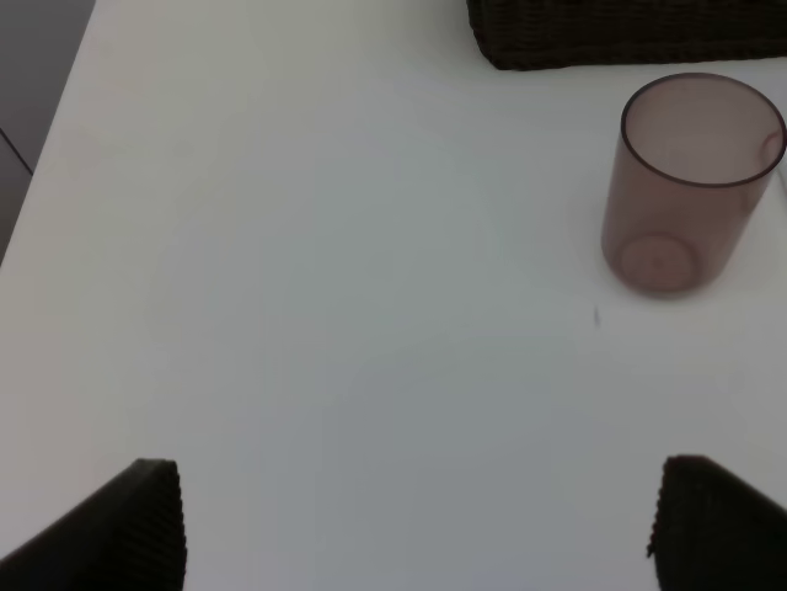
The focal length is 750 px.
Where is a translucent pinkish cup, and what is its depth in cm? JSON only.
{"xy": [689, 185], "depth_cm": 31.6}
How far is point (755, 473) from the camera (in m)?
0.340
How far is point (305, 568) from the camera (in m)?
0.332
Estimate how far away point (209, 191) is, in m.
0.455
